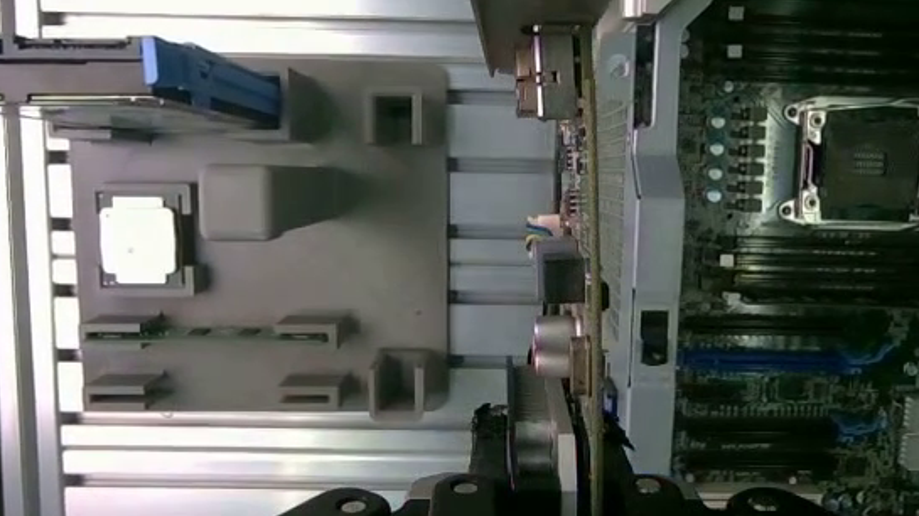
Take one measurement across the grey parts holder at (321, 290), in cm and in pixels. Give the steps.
Physical span ≈ 21.6 cm
Edges: (76, 237), (446, 237)
Span in the image = 446 - 76 = 370 px
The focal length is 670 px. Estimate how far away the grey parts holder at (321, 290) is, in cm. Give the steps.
Distance from the camera = focal length · physical span / span in the image = 670 · 21.6 / 370 = 39.1 cm
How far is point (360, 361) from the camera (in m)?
0.40
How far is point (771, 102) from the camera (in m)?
0.37
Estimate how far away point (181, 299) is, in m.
0.39
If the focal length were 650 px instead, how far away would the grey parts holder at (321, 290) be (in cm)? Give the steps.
Distance from the camera = focal length · physical span / span in the image = 650 · 21.6 / 370 = 37.9 cm
